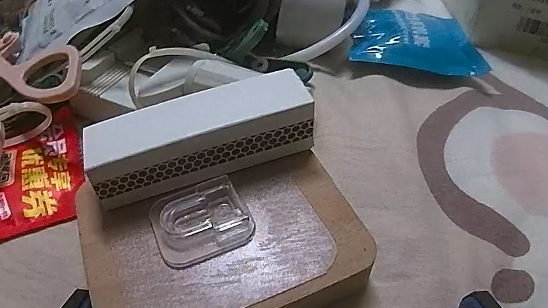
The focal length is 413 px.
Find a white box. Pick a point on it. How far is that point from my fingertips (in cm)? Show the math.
Where the fingertips would meet: at (280, 293), depth ≈ 12.9 cm
White box: at (195, 136), depth ≈ 10.2 cm
Forward = object depth − fingertip depth = 10.2 − 12.9 = -2.7 cm
Right of the fingertips ≈ -2.2 cm
Down from the fingertips ≈ -4.8 cm
Straight-line distance = √(forward² + right² + down²) = √((-2.7)² + (-2.2)² + (-4.8)²) = 5.9 cm
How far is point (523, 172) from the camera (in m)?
0.125
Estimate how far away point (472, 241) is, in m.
0.106
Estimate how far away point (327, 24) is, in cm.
15.1
